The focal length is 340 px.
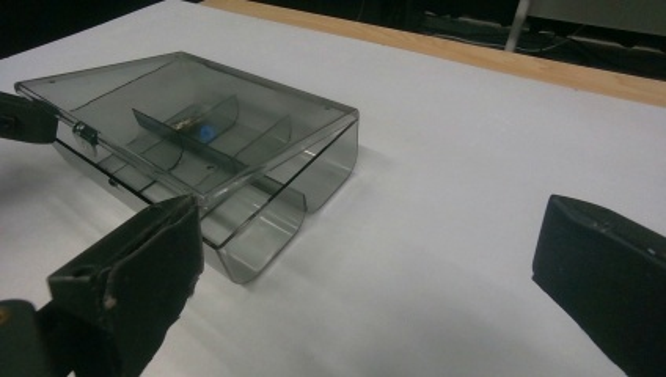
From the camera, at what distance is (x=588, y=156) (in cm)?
25.2

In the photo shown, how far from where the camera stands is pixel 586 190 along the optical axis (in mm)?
229

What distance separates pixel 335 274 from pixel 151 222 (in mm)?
137

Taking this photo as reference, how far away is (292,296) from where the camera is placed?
18.5 centimetres

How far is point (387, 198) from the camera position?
0.758 feet

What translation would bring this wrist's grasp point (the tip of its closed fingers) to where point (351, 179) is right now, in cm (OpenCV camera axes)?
(0.4, -1.3, 13.2)

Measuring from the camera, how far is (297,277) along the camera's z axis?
0.193m

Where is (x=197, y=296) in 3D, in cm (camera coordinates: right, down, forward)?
(-7.5, 5.9, 18.7)

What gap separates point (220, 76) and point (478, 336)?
256 mm

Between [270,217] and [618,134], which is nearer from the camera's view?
[270,217]

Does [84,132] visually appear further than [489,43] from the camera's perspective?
No

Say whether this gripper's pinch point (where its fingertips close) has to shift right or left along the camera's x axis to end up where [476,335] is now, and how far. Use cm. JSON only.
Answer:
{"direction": "right", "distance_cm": 6.2}

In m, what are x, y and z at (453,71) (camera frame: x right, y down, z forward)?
(0.124, -0.120, 0.349)

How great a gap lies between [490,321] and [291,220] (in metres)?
0.118

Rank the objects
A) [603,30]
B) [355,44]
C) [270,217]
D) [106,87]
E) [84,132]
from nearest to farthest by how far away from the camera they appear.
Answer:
[270,217] < [84,132] < [106,87] < [355,44] < [603,30]

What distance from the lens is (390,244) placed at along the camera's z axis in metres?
0.206

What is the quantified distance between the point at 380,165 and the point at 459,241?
0.261ft

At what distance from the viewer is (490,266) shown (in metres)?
0.193

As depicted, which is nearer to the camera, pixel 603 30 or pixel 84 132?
pixel 84 132

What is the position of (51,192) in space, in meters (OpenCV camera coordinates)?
(-0.207, 0.003, 0.249)

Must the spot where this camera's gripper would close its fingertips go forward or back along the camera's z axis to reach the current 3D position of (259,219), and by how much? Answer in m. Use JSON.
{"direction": "forward", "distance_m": 0.059}

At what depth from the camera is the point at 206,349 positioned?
0.168 metres

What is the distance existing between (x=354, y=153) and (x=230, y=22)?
0.352 m

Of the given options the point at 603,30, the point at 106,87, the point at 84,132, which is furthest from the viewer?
the point at 603,30

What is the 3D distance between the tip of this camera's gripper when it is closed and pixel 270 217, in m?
0.079

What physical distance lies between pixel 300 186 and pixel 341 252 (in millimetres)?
47

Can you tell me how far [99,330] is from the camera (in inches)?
2.12
